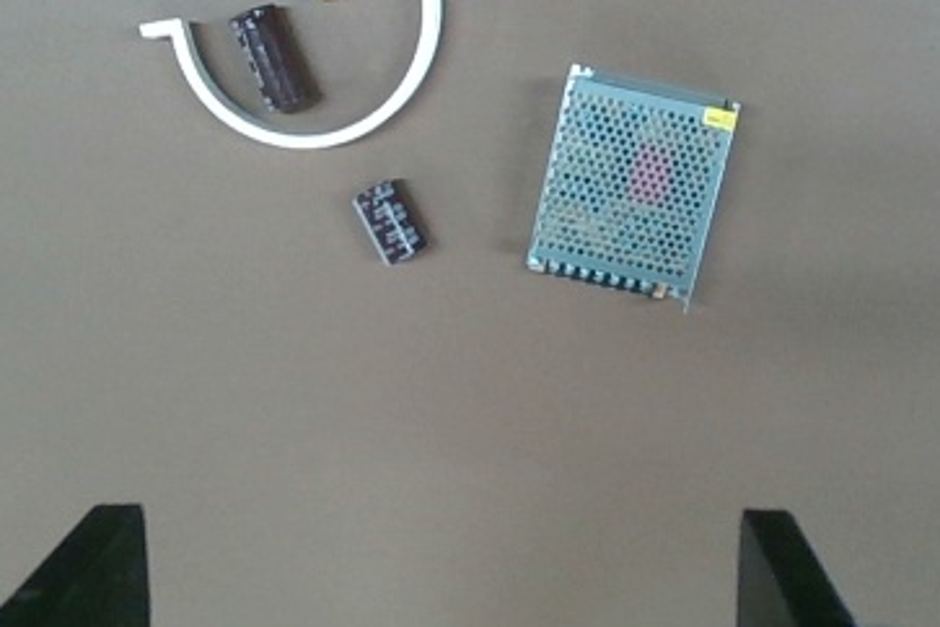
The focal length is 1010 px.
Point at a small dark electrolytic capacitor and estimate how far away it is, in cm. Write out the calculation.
Position in the image: (257, 29)
Edge pixels: (252, 8), (293, 109)
Span in the image = √((293 - 252)² + (109 - 8)²) = 109 px
True span ≈ 6.4 cm
Depth = focal length × true span / span in the image = 1010 × 6.4 / 109 = 59.3 cm
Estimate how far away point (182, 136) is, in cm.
63.5
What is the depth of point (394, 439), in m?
0.661
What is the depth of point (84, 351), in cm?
66.0
